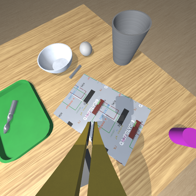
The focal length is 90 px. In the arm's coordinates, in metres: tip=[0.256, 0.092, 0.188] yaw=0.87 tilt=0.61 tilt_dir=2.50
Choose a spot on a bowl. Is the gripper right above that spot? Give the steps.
Bowl: at (55, 58)
Where the gripper would land, going straight down: (97, 124)
Offset right in the picture ≈ -0.138 m
Offset up in the picture ≈ 0.211 m
Picture right, in the arm's axes = (cos(yaw), sin(yaw)) = (cos(0.87), sin(0.87)) = (0.645, 0.764)
Picture up, in the arm's axes = (-sin(yaw), cos(yaw)) = (-0.764, 0.645)
Move = offset right · picture right + offset up · picture up = -0.138 · (0.645, 0.764) + 0.211 · (-0.764, 0.645) = (-0.250, 0.031) m
Goal = tip + move = (0.256, 0.092) + (-0.250, 0.031) = (0.006, 0.123) m
Length of the move = √((-0.250)² + 0.031²) = 0.252 m
Lined up (within 0.02 m)? 0.252 ≥ 0.02, so no
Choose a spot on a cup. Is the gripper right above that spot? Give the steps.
Cup: at (126, 41)
Where the gripper would land, going straight down: (97, 124)
Offset right in the picture ≈ 0.068 m
Offset up in the picture ≈ 0.165 m
Picture right, in the arm's axes = (cos(yaw), sin(yaw)) = (cos(0.87), sin(0.87)) = (0.645, 0.764)
Picture up, in the arm's axes = (-sin(yaw), cos(yaw)) = (-0.764, 0.645)
Move = offset right · picture right + offset up · picture up = 0.068 · (0.645, 0.764) + 0.165 · (-0.764, 0.645) = (-0.082, 0.158) m
Goal = tip + move = (0.256, 0.092) + (-0.082, 0.158) = (0.174, 0.250) m
Length of the move = √((-0.082)² + 0.158²) = 0.178 m
Lined up (within 0.02 m)? 0.178 ≥ 0.02, so no
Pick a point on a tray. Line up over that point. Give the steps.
Tray: at (22, 121)
Where the gripper would land, going straight down: (97, 124)
Offset right in the picture ≈ -0.199 m
Offset up in the picture ≈ 0.011 m
Picture right, in the arm's axes = (cos(yaw), sin(yaw)) = (cos(0.87), sin(0.87)) = (0.645, 0.764)
Picture up, in the arm's axes = (-sin(yaw), cos(yaw)) = (-0.764, 0.645)
Move = offset right · picture right + offset up · picture up = -0.199 · (0.645, 0.764) + 0.011 · (-0.764, 0.645) = (-0.137, -0.145) m
Goal = tip + move = (0.256, 0.092) + (-0.137, -0.145) = (0.119, -0.053) m
Length of the move = √((-0.137)² + (-0.145)²) = 0.199 m
Lined up before moving (within 0.02 m)? 0.199 ≥ 0.02, so no
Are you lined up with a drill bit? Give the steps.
Drill bit: at (10, 115)
Where the gripper would land, going straight down: (97, 124)
Offset right in the picture ≈ -0.231 m
Offset up in the picture ≈ 0.024 m
Picture right, in the arm's axes = (cos(yaw), sin(yaw)) = (cos(0.87), sin(0.87)) = (0.645, 0.764)
Picture up, in the arm's axes = (-sin(yaw), cos(yaw)) = (-0.764, 0.645)
Move = offset right · picture right + offset up · picture up = -0.231 · (0.645, 0.764) + 0.024 · (-0.764, 0.645) = (-0.167, -0.161) m
Goal = tip + move = (0.256, 0.092) + (-0.167, -0.161) = (0.089, -0.069) m
Length of the move = √((-0.167)² + (-0.161)²) = 0.232 m
Lined up (within 0.02 m)? 0.232 ≥ 0.02, so no
